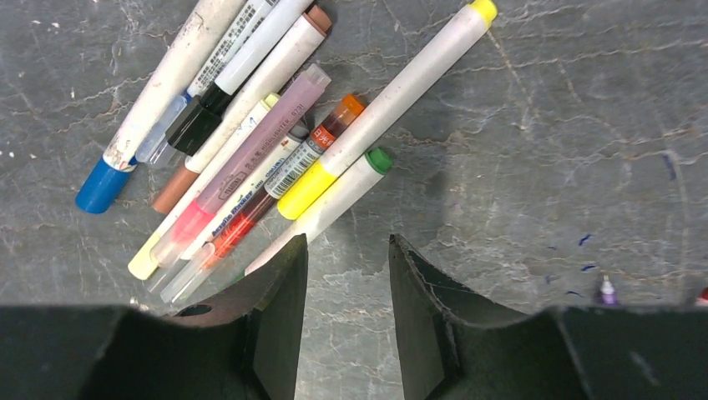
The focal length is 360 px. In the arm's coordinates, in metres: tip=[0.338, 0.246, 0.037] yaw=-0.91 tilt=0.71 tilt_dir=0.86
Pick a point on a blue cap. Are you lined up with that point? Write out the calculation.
Blue cap: at (104, 183)
Where the gripper would land if lowered vertically: (357, 226)
Error right in the image: about -0.124 m
Error up in the image: about 0.020 m
Image right, in the arm's axes = (cos(yaw), sin(yaw)) = (cos(-0.91), sin(-0.91)) = (0.614, -0.790)
Image up, in the arm's axes = (-sin(yaw), cos(yaw)) = (0.790, 0.614)
Move = error right * image right + error up * image up = -0.124 * (0.614, -0.790) + 0.020 * (0.790, 0.614) = (-0.060, 0.110) m
New position = tip + move = (0.338, 0.246) + (-0.060, 0.110) = (0.278, 0.356) m
Distance to move = sqrt((-0.060)^2 + 0.110^2) = 0.125 m
Lined up (within 0.02 m)? 0.125 >= 0.02, so no
